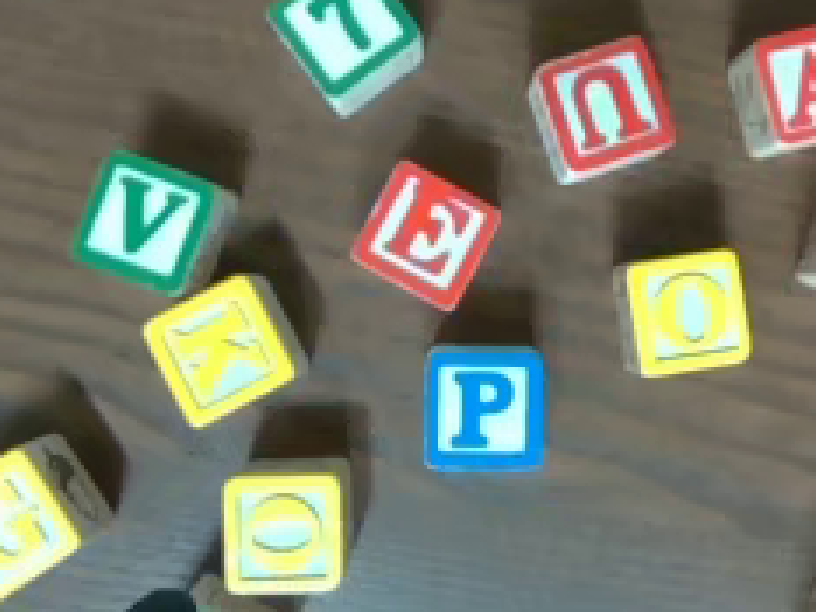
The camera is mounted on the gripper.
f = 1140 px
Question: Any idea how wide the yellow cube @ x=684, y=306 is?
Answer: It measures about 3.1 cm.

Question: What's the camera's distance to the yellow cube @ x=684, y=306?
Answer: Somewhere near 29.6 cm.

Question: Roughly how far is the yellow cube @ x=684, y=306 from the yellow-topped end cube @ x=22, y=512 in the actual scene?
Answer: 17.6 cm or so.

